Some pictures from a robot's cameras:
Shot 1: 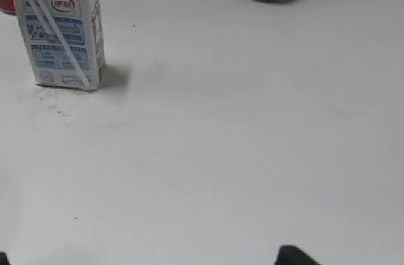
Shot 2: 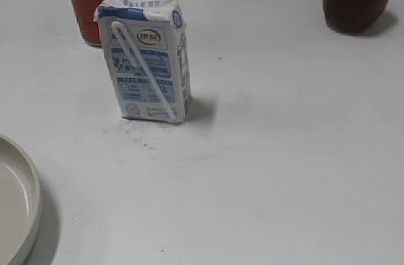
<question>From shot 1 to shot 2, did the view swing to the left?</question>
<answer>yes</answer>
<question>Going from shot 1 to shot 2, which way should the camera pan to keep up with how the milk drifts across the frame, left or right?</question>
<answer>right</answer>
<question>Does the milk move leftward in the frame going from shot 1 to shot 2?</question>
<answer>no</answer>
